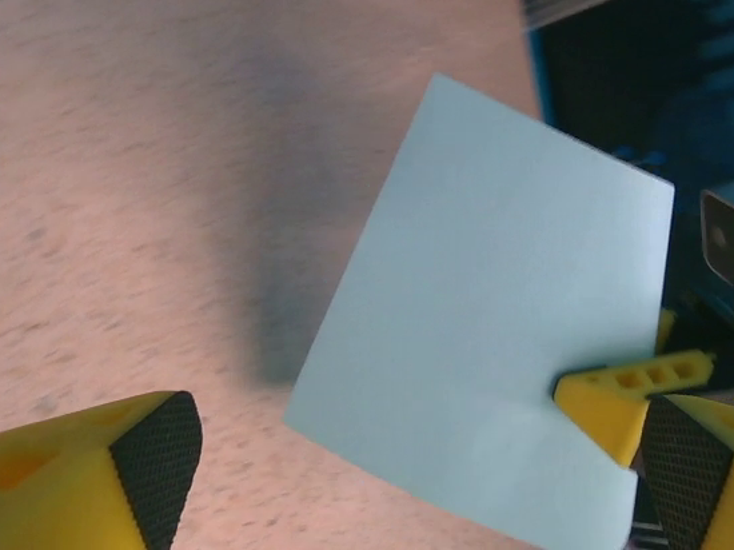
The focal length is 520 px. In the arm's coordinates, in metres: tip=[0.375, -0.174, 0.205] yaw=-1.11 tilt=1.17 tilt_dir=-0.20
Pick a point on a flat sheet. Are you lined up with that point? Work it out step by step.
Flat sheet: at (485, 325)
Where the gripper would land, going straight down: (13, 413)
Offset right in the image ≈ 0.121 m
Offset up in the image ≈ 0.038 m
Image right, in the arm's axes = (cos(yaw), sin(yaw)) = (cos(-1.11), sin(-1.11)) = (0.445, -0.896)
Image up, in the arm's axes = (-sin(yaw), cos(yaw)) = (0.896, 0.445)
Move = offset right × image right + offset up × image up = 0.121 × (0.445, -0.896) + 0.038 × (0.896, 0.445) = (0.088, -0.092) m
Target = tip + move = (0.375, -0.174) + (0.088, -0.092) = (0.463, -0.266) m
Length of the move = √(0.088² + (-0.092)²) = 0.127 m
Lined up (within 0.02 m)? 0.127 ≥ 0.02, so no
